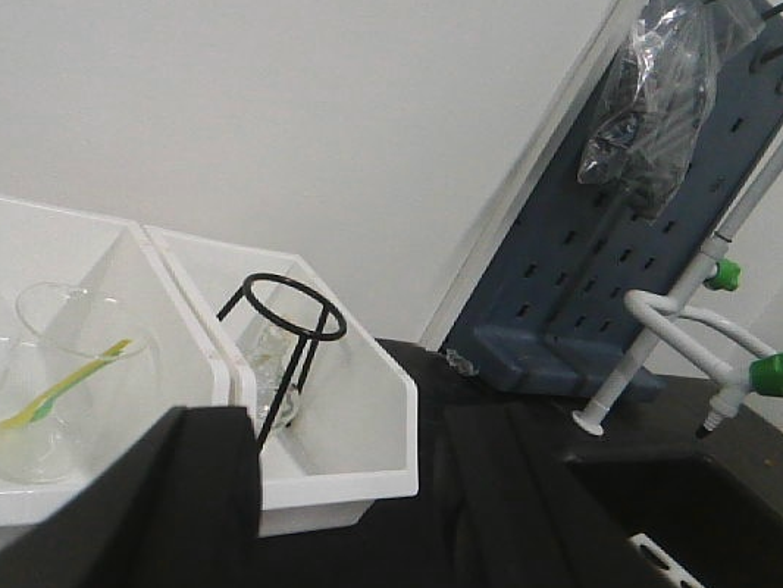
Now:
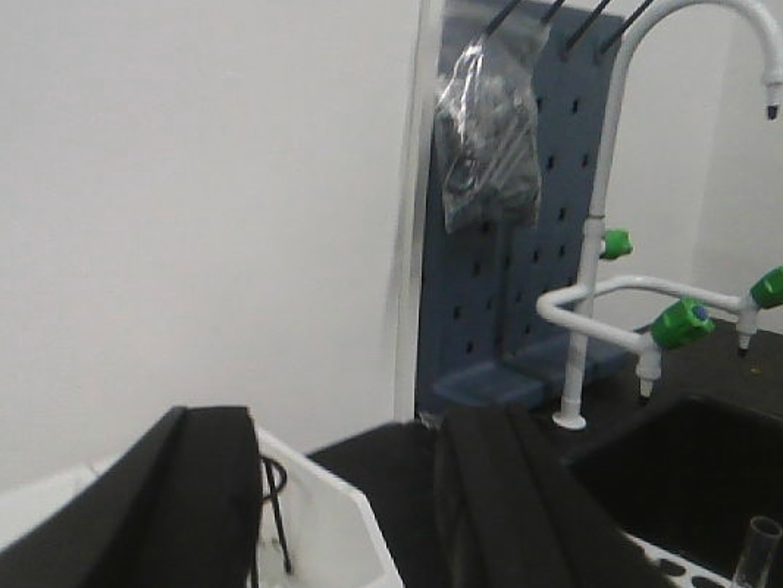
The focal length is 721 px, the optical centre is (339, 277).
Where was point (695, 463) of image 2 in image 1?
[677, 520]
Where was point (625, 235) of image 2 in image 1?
[736, 271]
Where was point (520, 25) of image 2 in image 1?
[739, 10]
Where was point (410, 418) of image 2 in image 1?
[435, 349]
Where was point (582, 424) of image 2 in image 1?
[600, 432]
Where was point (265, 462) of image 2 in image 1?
[324, 305]
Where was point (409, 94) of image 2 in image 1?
[600, 25]
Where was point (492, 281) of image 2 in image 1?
[575, 258]
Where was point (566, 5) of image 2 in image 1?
out of view
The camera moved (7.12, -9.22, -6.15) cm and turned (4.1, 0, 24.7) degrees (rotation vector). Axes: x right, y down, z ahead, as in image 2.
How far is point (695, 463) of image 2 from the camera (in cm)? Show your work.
Match in image 1: (677, 520)
Lens distortion: small
With the camera's turn undone = (677, 520) rotated by (-4.1, 0, -24.7) degrees = (767, 408)
Parallax in x = 767 - 695 = 72 px
Pixels from centre = 767 - 339 = 428 px
Depth = (focal length * move right - pixels from centre * move ahead) / parallax = (721 * 7.12 - 428 * (-6.15)) / 72 = (5133.52 - (-2632.2)) / 72 = 7765.72 / 72 = 107.9 cm
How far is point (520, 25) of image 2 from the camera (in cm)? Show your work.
Match in image 1: (739, 10)
Lens distortion: small
With the camera's turn undone = (739, 10) rotated by (-4.1, 0, -24.7) degrees = (594, -71)
Parallax in y = -71 - 25 = -96 px
Pixels from centre = -71 - 277 = -348 px
Depth = (focal length * move down - pixels from centre * move ahead) / parallax = (721 * (-9.22) - (-348) * (-6.15)) / (-96) = (-6647.62 - 2140.2) / (-96) = -8787.82 / (-96) = 91.5 cm
